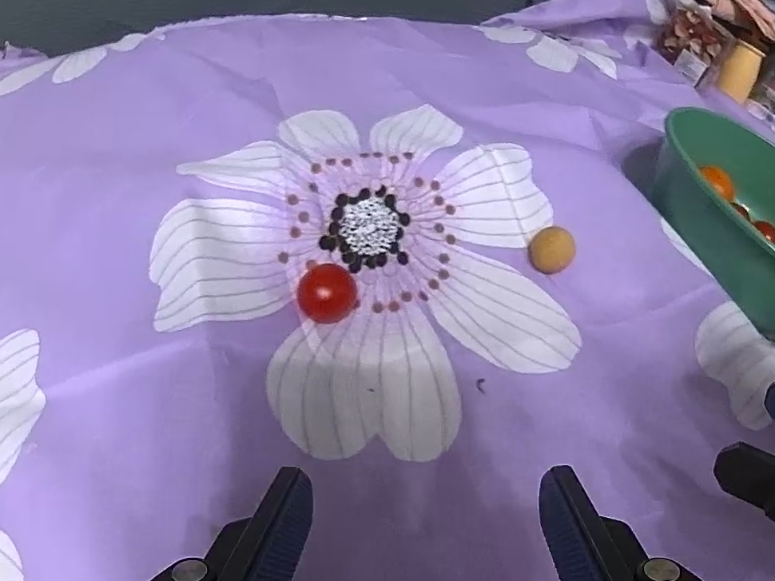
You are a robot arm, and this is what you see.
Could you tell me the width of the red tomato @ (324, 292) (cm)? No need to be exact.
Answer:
3 centimetres
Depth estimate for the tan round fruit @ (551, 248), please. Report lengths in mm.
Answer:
Estimated at 267 millimetres.
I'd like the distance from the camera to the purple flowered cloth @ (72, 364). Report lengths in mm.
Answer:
Looks like 179 millimetres.
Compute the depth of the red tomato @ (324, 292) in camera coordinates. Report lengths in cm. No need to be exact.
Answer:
Around 22 centimetres.
